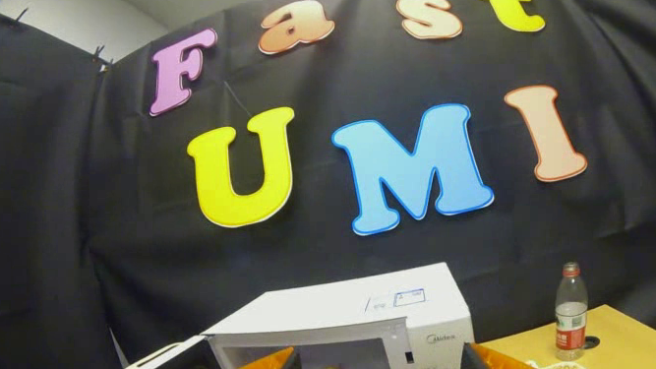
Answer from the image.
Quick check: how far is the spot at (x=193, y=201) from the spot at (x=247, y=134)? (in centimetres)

approx 25.3cm

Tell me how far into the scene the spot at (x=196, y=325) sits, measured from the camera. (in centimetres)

Depth: 77.4cm.

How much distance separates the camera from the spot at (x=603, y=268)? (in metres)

Its depth is about 0.539m.

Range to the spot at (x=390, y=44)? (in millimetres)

That's 798mm.

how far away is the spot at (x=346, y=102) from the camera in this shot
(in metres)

Around 0.786m.

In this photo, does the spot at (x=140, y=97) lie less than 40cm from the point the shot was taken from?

No.

